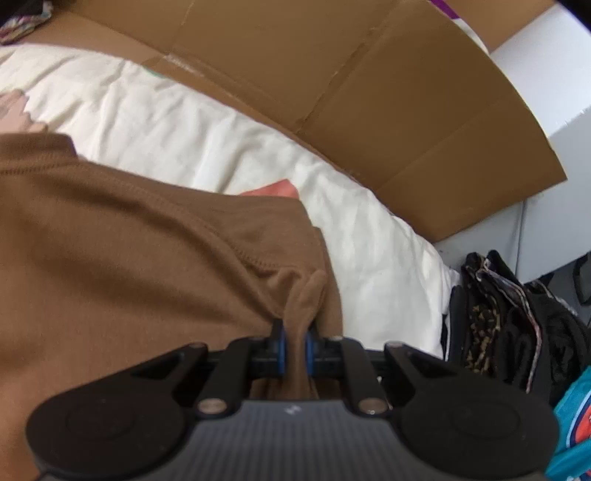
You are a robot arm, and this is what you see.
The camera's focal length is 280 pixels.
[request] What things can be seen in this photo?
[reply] There is a black gripper, a brown cloth, a white sheet, some cardboard, a pile of dark fabric items and a bright blue item at the edge.
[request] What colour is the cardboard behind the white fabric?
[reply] The cardboard is brown.
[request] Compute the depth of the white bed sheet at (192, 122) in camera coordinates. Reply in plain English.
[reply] 19.8 centimeters, roughly.
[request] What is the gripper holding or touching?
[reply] It is pinching a fold of the brown cloth between its fingers.
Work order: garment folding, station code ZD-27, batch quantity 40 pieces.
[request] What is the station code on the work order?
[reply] ZD-27
